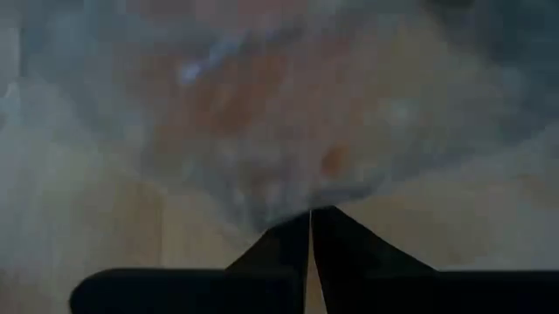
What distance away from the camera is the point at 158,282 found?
3.4cm

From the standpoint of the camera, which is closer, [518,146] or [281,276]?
[281,276]

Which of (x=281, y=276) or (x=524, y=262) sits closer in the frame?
(x=281, y=276)

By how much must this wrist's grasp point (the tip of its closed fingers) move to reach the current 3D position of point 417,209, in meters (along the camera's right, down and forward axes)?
(0.064, 0.008, 0.043)

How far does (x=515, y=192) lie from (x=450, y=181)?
0.034 m

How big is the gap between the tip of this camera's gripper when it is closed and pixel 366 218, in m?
0.057

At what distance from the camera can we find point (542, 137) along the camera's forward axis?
167 millimetres

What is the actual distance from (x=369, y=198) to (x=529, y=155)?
102 mm

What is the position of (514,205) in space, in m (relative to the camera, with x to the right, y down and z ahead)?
(0.127, 0.025, 0.152)

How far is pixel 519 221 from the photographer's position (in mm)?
147

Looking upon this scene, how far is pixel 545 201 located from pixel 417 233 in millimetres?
74

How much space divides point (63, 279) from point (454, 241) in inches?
8.01

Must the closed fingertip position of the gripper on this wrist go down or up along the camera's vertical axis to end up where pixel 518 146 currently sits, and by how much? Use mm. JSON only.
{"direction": "up", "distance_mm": 27}

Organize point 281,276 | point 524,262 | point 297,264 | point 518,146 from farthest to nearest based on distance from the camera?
point 518,146
point 524,262
point 297,264
point 281,276

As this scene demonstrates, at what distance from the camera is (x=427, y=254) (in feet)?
0.461

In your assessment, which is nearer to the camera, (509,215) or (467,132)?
(509,215)

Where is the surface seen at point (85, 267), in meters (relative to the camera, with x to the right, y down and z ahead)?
(-0.104, 0.057, 0.148)

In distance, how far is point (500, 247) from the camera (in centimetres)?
14.0

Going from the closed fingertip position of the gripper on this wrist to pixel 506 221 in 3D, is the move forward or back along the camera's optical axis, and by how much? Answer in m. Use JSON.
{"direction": "forward", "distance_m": 0.038}

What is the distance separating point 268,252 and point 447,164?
0.147m

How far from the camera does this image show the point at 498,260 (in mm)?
137

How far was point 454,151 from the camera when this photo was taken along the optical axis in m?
0.170

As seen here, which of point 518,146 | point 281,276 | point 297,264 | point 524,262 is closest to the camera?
point 281,276

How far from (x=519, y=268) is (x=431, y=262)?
1.56 inches

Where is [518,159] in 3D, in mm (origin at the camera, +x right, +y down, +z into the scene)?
(141, 0, 167)

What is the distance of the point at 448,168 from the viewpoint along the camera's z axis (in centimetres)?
16.6

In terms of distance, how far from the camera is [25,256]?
0.152 meters
